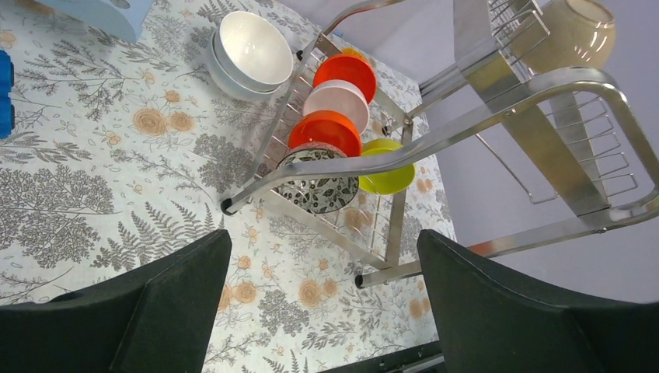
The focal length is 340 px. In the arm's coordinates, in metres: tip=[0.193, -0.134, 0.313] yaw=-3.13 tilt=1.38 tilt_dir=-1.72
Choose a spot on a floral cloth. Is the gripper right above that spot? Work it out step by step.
Floral cloth: pixel (127, 151)
Where the gripper would land: (143, 300)
Error right in the picture ≈ -0.057 m
Error up in the picture ≈ 0.167 m
Picture right, in the arm's axes = (cos(yaw), sin(yaw)) = (cos(-3.13), sin(-3.13)) = (-1.000, -0.012)
Picture up, in the arm's axes = (-sin(yaw), cos(yaw)) = (0.012, -1.000)
Move = error right × picture right + error up × picture up = -0.057 × (-1.000, -0.012) + 0.167 × (0.012, -1.000) = (0.059, -0.166) m
Target = tip + move = (0.193, -0.134) + (0.059, -0.166) = (0.252, -0.300) m
Distance to move = √(0.059² + (-0.166)²) = 0.176 m
Lined up (within 0.02 m)? 0.176 ≥ 0.02, so no
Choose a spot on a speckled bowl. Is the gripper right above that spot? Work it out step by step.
Speckled bowl: pixel (326, 194)
Where the gripper would land: (143, 300)
Error right in the picture ≈ 0.204 m
Error up in the picture ≈ 0.169 m
Picture right, in the arm's axes = (cos(yaw), sin(yaw)) = (cos(-3.13), sin(-3.13)) = (-1.000, -0.012)
Picture up, in the arm's axes = (-sin(yaw), cos(yaw)) = (0.012, -1.000)
Move = error right × picture right + error up × picture up = 0.204 × (-1.000, -0.012) + 0.169 × (0.012, -1.000) = (-0.202, -0.171) m
Target = tip + move = (0.193, -0.134) + (-0.202, -0.171) = (-0.009, -0.305) m
Distance to move = √((-0.202)² + (-0.171)²) = 0.265 m
Lined up (within 0.02 m)? 0.265 ≥ 0.02, so no
